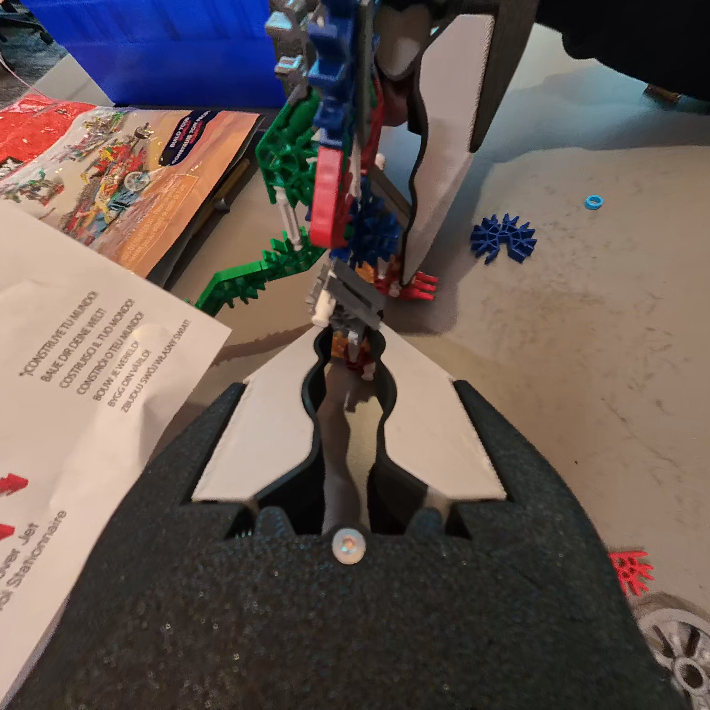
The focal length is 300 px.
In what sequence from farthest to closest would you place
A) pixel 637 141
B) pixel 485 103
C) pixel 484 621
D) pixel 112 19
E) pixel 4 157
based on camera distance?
1. pixel 4 157
2. pixel 112 19
3. pixel 637 141
4. pixel 485 103
5. pixel 484 621

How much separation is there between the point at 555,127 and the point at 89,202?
1.264 ft

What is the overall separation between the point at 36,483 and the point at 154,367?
0.121 feet

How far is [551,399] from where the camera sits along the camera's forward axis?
6.06 inches

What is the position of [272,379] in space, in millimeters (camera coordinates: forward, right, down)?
(96, -27, 8)

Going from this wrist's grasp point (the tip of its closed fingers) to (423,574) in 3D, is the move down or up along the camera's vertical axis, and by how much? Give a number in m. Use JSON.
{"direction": "down", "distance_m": 0.050}

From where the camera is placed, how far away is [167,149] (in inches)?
10.07

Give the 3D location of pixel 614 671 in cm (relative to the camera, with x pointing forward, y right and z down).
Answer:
(3.9, 3.4, 4.1)

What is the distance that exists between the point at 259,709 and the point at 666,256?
0.851 feet

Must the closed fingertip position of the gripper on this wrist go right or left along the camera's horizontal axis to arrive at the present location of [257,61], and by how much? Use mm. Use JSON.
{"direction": "left", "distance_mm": 81}

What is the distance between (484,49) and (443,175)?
0.042 metres

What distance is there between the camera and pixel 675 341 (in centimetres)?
15.6

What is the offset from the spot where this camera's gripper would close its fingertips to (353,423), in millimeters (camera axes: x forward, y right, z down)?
(11, -1, 53)

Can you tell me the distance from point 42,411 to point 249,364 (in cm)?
11.2

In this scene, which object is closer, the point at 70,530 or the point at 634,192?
the point at 70,530

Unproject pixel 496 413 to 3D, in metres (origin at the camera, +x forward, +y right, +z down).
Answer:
(0.083, 0.040, 0.016)

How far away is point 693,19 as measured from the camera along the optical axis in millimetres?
159

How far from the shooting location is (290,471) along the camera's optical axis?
6.7 centimetres

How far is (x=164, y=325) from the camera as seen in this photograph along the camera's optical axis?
9.0 centimetres

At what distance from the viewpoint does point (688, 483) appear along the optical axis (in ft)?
0.436

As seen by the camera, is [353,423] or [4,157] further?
[4,157]

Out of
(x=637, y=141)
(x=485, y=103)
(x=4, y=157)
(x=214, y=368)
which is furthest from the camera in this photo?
(x=4, y=157)

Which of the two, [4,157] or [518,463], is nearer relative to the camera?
[518,463]

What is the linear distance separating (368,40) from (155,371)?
104 millimetres

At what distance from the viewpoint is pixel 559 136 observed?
222 millimetres

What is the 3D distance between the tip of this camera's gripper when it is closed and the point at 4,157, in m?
0.437

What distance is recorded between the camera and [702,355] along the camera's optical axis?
5.98 inches
